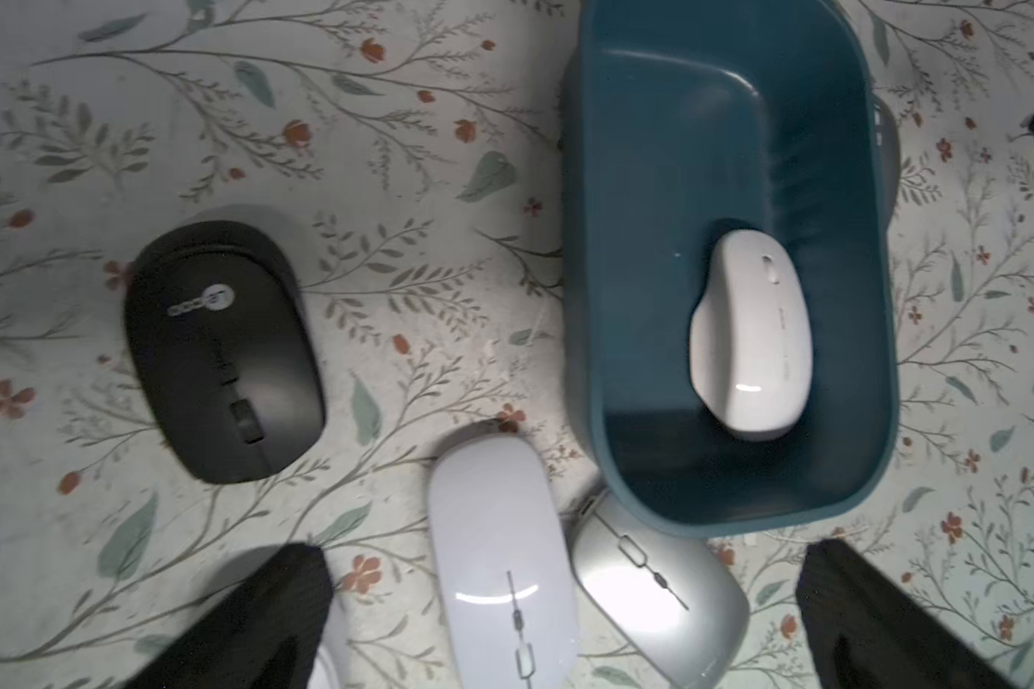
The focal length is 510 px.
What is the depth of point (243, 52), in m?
0.227
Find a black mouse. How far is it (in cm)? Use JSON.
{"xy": [220, 344], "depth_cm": 18.7}
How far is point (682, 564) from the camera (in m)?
0.242
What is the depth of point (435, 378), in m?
0.238
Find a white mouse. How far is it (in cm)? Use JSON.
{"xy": [750, 341], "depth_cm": 25.7}
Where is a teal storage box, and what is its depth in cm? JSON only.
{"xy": [715, 85], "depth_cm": 30.7}
